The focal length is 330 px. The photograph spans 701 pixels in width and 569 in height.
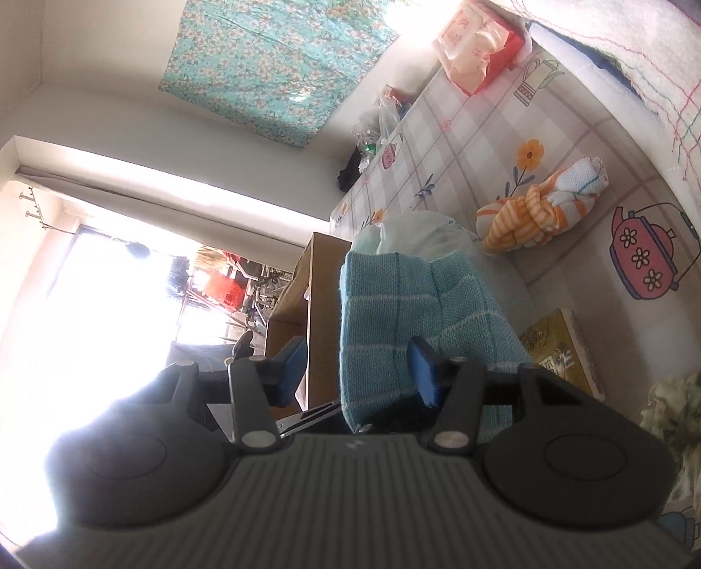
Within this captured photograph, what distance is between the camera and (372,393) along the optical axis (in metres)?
0.12

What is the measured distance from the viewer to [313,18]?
138.2 centimetres

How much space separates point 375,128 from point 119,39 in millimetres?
1869

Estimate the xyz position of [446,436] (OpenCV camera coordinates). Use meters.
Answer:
(0.018, 0.035, 0.060)

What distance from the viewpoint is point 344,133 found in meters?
2.03

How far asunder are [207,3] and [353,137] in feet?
4.28

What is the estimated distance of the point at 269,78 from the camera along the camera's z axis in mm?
1670

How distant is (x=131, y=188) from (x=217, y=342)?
1582 mm

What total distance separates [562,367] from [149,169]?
194.0 centimetres

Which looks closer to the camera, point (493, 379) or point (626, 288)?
point (493, 379)

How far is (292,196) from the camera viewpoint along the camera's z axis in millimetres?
1875

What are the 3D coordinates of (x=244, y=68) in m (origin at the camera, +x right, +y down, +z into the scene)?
(-0.661, -1.178, 1.609)

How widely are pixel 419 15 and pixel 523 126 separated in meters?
1.61

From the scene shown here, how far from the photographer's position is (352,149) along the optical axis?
2.13 meters

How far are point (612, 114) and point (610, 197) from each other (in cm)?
8.1

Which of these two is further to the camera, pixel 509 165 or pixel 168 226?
pixel 168 226

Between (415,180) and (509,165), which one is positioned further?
(415,180)

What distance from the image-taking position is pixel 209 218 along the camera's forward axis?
1844 millimetres

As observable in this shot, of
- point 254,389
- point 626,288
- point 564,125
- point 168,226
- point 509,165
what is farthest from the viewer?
point 168,226

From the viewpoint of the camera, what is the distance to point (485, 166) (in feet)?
1.14

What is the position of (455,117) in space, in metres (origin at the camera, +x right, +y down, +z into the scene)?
(0.144, -0.220, 0.431)

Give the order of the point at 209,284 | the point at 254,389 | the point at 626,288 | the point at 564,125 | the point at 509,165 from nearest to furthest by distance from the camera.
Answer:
the point at 254,389 < the point at 626,288 < the point at 564,125 < the point at 509,165 < the point at 209,284

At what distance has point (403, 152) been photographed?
568 mm
